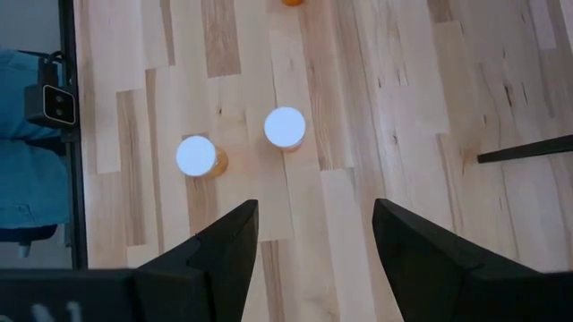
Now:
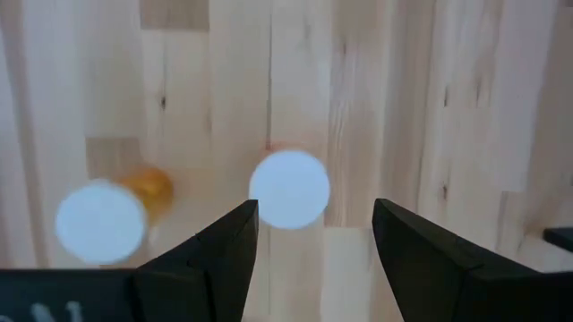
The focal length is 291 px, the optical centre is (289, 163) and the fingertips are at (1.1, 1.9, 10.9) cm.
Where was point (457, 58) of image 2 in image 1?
[380, 61]
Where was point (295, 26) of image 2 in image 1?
[285, 61]
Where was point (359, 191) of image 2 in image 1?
[338, 145]
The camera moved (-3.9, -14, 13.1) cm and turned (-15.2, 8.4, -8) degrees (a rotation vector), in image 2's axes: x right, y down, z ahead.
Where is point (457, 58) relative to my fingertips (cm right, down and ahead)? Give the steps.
Same point in image 1: (380, 61)
Lens distortion: small
Corrected for the turn = (380, 61) rotated by (15.2, -8.4, 8) degrees = (364, -17)
Parallax in x = 364 - 457 = -93 px
Pixels from centre = 364 - 289 = 75 px
Depth = (focal length * move right - pixels from centre * move ahead) / parallax = (291 * (-3.9) - 75 * 13.1) / (-93) = (-1134.9 - 982.5) / (-93) = -2117.4 / (-93) = 22.8 cm
Right of the camera ~ 13.4 cm
Down from the camera ~ -8.3 cm
Offset = (right, down, depth) - fingertips = (13.4, -8.3, 22.8) - (1.1, 1.9, 10.9) = (12.3, -10.2, 11.9) cm
Between the fingers? no
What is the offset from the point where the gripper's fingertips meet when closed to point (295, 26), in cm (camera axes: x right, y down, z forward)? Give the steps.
Same point in image 1: (285, 61)
Lens distortion: small
Corrected for the turn = (285, 61) rotated by (15.2, -8.4, 8) degrees = (261, -41)
Parallax in y = -41 - 26 = -67 px
Pixels from centre = -41 - 163 = -204 px
Depth = (focal length * move down - pixels from centre * move ahead) / parallax = (291 * (-14) - (-204) * 13.1) / (-67) = (-4074 - (-2672.4)) / (-67) = -1401.6 / (-67) = 20.9 cm
Right of the camera = (x - centre x) * depth / focal length = (295 - 289) * 20.9 / 291 = 0.4 cm
Down from the camera = (y - centre y) * depth / focal length = (26 - 163) * 20.9 / 291 = -9.8 cm
Offset = (right, down, depth) - fingertips = (0.4, -9.8, 20.9) - (1.1, 1.9, 10.9) = (-0.7, -11.7, 10.0) cm
Between the fingers? no
